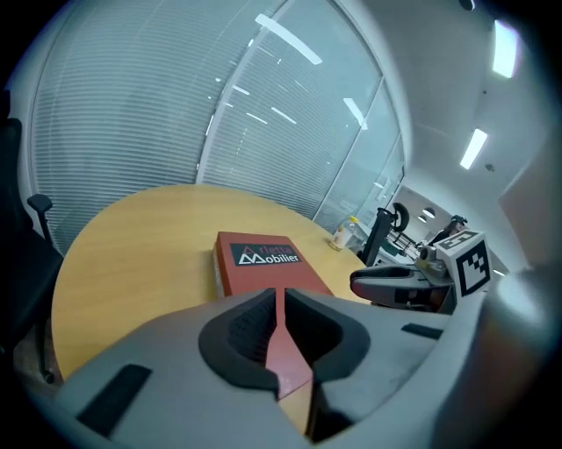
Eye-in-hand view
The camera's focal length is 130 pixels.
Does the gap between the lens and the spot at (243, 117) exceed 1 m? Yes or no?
No
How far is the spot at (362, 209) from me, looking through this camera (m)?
2.027 m
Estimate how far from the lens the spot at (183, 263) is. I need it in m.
0.221 m
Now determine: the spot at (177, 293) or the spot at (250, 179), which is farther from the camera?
The spot at (250, 179)
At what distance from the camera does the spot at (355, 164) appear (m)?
1.243 m
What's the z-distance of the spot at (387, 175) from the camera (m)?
1.938 m
